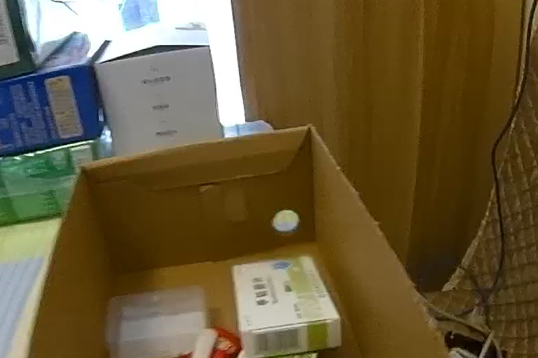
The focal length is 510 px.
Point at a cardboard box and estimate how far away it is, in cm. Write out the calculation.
Location: (157, 80)
Endpoints: (102, 97), (213, 77)
Span in the image = √((213 - 102)² + (97 - 77)²) = 113 px
Real span ≈ 12.3 cm
Distance = focal length × real span / span in the image = 510 × 12.3 / 113 = 55.5 cm
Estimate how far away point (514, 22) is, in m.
0.67
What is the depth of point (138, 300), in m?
0.45
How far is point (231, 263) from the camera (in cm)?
49.1
